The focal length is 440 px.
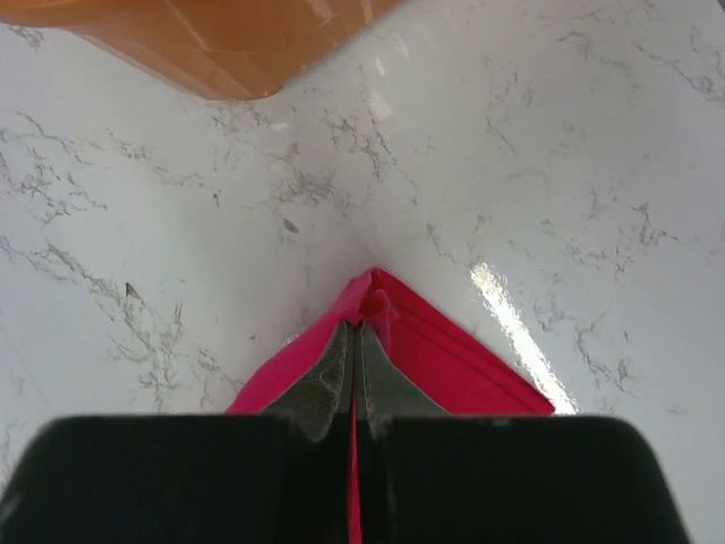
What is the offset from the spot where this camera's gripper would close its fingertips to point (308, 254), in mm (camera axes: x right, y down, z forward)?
(-32, -33, 145)

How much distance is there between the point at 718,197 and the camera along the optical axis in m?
0.253

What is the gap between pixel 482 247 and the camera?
0.276 m

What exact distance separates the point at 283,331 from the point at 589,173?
0.217m

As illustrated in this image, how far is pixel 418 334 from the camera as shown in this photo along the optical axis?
276 mm

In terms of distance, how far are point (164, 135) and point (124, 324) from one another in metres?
0.138

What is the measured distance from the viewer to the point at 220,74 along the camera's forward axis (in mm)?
216

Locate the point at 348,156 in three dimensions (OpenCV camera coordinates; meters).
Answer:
(-0.008, -0.074, 0.284)

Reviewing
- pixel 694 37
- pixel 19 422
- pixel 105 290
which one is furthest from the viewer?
pixel 19 422

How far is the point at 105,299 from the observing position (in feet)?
1.052

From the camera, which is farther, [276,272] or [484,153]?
[276,272]

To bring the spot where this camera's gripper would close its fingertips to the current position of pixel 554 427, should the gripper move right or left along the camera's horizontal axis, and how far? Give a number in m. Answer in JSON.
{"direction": "right", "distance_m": 0.017}

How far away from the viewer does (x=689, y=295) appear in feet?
0.854

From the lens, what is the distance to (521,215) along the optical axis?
0.890ft

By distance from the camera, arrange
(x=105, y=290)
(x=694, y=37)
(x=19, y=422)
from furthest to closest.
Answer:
(x=19, y=422) > (x=105, y=290) > (x=694, y=37)

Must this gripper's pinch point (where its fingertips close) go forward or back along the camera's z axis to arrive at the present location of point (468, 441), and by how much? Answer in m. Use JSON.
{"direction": "back", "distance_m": 0.117}

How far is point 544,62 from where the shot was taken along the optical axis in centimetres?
26.2

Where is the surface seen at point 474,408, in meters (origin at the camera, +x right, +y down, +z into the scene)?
(0.070, 0.083, 0.271)

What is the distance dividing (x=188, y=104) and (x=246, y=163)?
0.057m

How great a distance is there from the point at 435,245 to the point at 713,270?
16.2cm

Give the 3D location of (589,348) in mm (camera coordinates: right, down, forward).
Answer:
(142, 47, 272)

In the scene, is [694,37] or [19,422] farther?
[19,422]

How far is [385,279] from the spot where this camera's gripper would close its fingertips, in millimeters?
136

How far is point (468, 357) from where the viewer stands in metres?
0.275

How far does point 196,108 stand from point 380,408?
281 mm

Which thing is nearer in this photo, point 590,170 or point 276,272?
point 590,170

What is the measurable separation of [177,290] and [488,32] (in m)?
0.264
